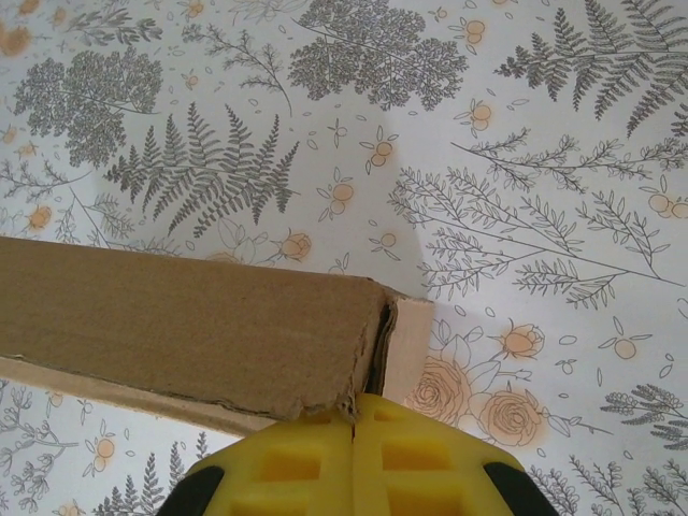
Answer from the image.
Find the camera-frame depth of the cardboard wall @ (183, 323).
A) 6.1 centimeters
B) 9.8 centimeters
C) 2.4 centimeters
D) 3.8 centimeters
B)
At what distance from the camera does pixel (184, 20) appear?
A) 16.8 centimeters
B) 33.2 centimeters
B)
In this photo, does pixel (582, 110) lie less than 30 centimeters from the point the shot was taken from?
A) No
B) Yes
B)
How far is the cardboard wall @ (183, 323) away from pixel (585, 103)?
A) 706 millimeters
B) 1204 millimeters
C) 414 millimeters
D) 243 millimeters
D)
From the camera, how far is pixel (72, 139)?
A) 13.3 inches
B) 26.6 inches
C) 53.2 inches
A)
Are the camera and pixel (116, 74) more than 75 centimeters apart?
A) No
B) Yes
A)
